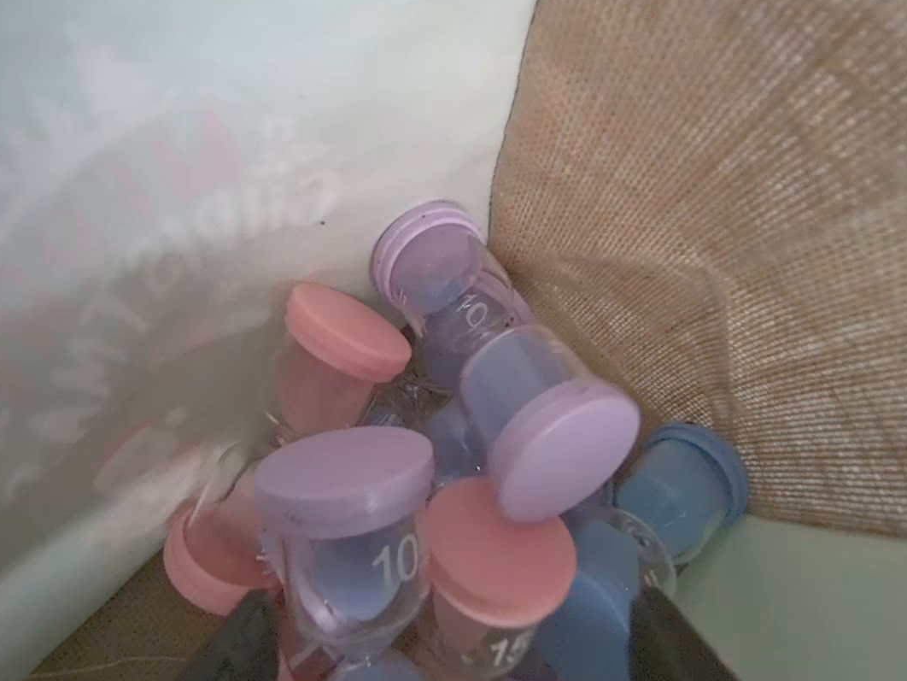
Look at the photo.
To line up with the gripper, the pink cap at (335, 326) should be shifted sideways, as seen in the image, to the right.
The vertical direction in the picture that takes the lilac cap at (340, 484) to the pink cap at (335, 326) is up.
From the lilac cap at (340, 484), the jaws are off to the right as seen in the photo.
